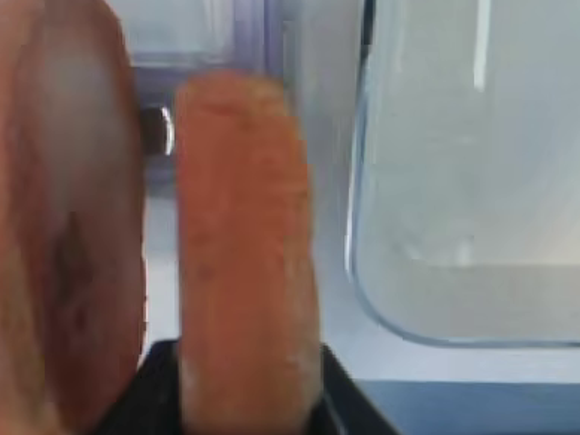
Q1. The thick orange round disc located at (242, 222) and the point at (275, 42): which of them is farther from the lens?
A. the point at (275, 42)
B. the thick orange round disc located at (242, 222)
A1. A

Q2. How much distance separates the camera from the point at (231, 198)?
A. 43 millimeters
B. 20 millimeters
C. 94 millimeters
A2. C

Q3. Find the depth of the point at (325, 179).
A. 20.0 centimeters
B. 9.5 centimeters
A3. A

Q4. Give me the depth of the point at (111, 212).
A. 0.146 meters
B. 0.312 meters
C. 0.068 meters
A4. A

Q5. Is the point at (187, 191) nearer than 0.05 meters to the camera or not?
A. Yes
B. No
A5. B

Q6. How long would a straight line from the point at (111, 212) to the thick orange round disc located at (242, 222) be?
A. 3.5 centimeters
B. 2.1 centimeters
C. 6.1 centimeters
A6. C

